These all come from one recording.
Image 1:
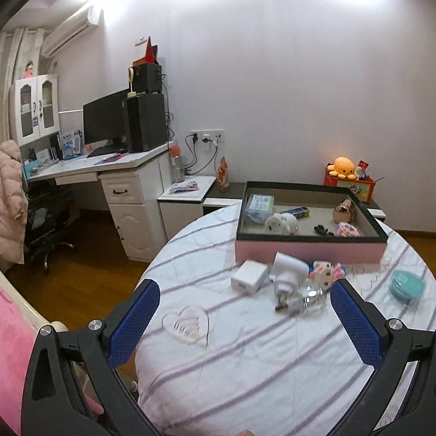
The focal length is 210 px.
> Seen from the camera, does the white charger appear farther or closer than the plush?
closer
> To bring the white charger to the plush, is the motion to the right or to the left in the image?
right
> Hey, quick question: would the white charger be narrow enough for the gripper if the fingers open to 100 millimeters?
yes
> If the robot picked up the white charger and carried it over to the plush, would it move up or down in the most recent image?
up
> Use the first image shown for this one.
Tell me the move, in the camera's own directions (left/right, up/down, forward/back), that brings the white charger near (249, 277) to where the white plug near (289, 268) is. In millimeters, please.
right by 56 millimeters; up by 15 millimeters; back by 13 millimeters
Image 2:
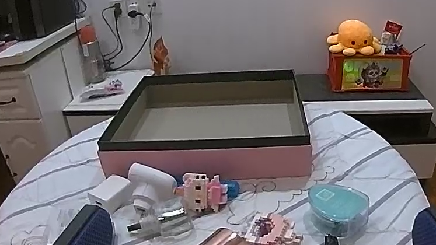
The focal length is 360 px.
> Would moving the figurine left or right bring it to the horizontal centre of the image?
left
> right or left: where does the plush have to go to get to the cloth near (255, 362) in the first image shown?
left
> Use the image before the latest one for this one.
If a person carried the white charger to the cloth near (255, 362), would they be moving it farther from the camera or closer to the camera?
closer
